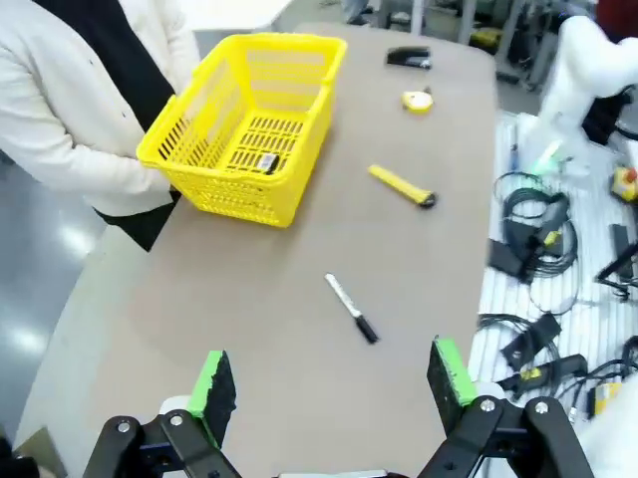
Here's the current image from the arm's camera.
Is the distance from the camera to the marker located at <351, 310> smaller than the distance from the camera to pixel <356, 100>?
yes
How far are the marker located at <351, 310> and pixel <92, 71> from each other?
roughly 58.1 centimetres
What depth does the camera see pixel <92, 71> at?
roughly 46.2 centimetres
Pixel <309, 391> or pixel <542, 30>: which one is nearer the camera?
pixel <309, 391>
